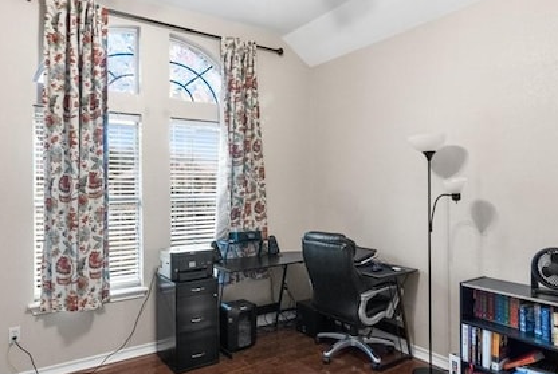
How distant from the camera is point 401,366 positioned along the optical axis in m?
3.34

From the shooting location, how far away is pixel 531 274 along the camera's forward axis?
264 centimetres

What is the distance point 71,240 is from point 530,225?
127 inches

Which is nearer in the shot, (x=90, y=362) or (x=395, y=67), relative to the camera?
(x=90, y=362)

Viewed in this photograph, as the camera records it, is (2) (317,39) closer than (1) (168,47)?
No

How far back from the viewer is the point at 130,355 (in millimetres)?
3261

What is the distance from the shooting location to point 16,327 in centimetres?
274

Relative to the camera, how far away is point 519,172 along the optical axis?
288 cm

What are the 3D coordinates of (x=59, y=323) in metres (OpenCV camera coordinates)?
(-1.70, 1.06, 2.92)

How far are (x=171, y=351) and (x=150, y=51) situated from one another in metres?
2.56

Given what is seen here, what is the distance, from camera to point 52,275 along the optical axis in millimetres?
2755

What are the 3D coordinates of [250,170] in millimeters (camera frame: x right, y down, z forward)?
(-303, -164, 3928)

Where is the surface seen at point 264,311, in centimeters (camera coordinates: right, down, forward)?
(-17, 131, 419)

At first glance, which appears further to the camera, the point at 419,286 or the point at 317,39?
the point at 317,39

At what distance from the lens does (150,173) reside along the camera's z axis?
3.39 meters

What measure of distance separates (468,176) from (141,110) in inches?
107

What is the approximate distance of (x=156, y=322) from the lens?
134 inches

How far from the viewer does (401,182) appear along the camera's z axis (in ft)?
11.9

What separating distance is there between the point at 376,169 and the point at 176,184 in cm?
191

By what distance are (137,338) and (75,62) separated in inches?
91.2

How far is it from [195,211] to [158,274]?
717 mm
